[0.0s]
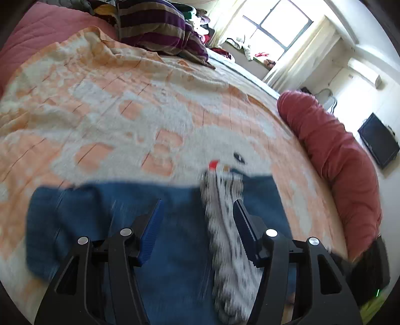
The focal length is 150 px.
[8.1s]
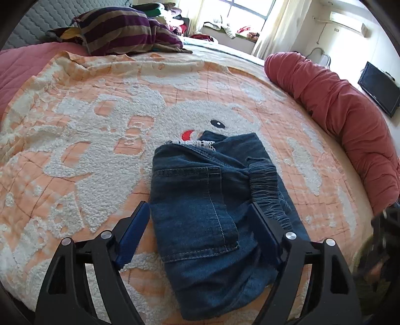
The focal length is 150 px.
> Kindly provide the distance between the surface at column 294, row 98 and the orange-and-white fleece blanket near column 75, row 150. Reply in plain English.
My estimate is 88.8cm.
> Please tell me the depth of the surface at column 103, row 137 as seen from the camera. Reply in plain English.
Close to 22.0cm.
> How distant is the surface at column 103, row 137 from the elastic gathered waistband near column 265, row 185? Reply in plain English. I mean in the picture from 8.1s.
I get 24.8cm.
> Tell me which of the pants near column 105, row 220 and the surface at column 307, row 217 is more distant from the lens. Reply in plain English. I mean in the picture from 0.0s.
I'd go with the surface at column 307, row 217.
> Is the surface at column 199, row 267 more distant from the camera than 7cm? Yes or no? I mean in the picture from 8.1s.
yes
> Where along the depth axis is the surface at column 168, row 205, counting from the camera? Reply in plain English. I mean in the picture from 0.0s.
Maybe 17.1cm.
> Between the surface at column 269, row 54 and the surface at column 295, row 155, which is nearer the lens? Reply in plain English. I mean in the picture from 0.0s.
That's the surface at column 295, row 155.
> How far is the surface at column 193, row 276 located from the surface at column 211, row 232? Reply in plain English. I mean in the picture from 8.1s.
That's roughly 4.1cm.
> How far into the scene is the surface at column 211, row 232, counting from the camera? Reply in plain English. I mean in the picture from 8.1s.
The surface at column 211, row 232 sits about 11.9cm away.
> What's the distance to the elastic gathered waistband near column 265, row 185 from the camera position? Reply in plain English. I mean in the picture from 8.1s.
Approximately 14.9cm.
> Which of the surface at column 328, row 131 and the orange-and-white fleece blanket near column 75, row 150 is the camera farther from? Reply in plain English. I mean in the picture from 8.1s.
The surface at column 328, row 131, I'd say.
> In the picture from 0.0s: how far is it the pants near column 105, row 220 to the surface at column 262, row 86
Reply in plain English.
Looks like 153.6cm.
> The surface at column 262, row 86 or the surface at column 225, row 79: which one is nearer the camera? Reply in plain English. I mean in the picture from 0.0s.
The surface at column 225, row 79, I think.
